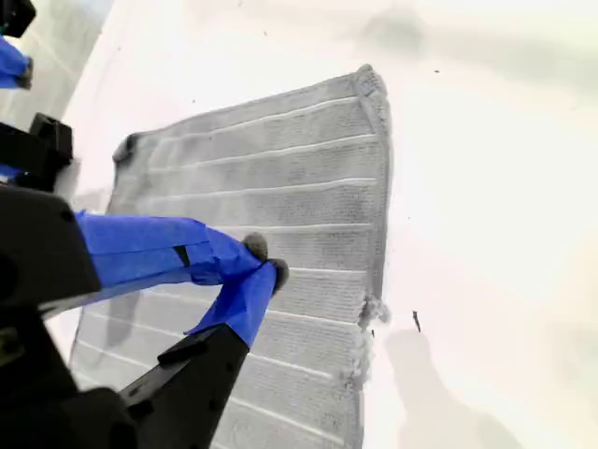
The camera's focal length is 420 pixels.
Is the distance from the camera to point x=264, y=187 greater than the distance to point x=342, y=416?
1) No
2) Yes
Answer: 2) Yes
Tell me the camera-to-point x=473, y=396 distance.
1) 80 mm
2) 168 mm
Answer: 2) 168 mm
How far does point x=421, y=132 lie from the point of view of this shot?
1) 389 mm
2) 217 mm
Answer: 2) 217 mm
